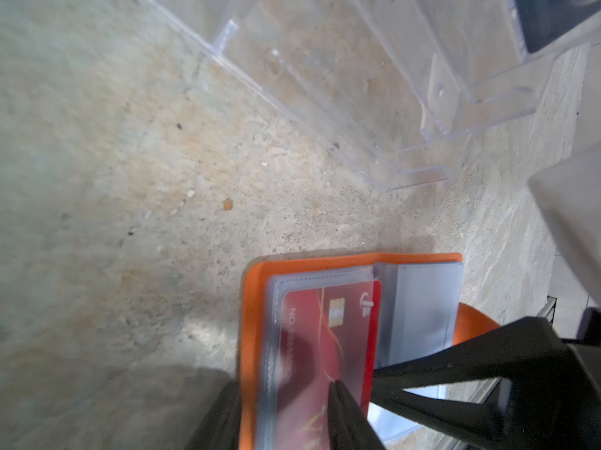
closer to camera: the point at (x=454, y=158) or the point at (x=60, y=240)? Answer: the point at (x=60, y=240)
How far off is the point at (x=423, y=199) from whoever took this picture? Answer: 169 millimetres
farther from camera: the point at (x=403, y=354) than the point at (x=15, y=185)? Reply YES or NO. Answer: YES
